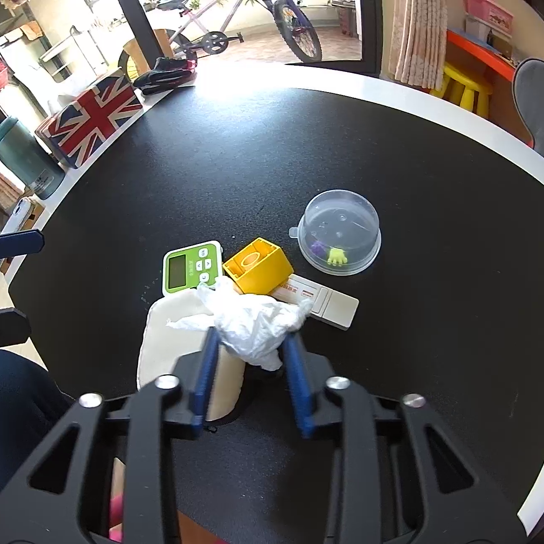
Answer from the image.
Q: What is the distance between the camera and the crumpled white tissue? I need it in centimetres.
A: I'd estimate 11.4 centimetres.
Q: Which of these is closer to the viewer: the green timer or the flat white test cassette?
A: That would be the flat white test cassette.
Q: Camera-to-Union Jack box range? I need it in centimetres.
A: Depth: 30.2 centimetres.
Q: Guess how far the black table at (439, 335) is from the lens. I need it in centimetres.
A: About 13.1 centimetres.
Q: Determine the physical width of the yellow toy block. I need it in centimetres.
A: Approximately 3.4 centimetres.
